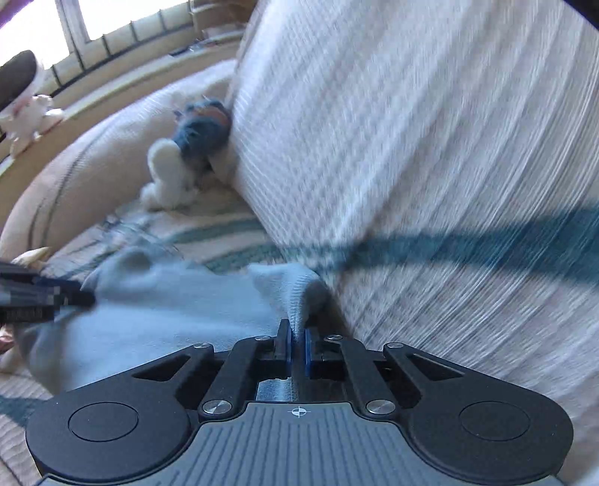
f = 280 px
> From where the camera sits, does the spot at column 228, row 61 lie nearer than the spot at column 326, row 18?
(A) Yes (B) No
(B)
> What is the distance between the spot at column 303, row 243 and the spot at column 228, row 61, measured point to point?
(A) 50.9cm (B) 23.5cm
(A)
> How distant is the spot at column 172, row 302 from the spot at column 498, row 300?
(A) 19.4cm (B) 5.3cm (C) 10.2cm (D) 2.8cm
(A)
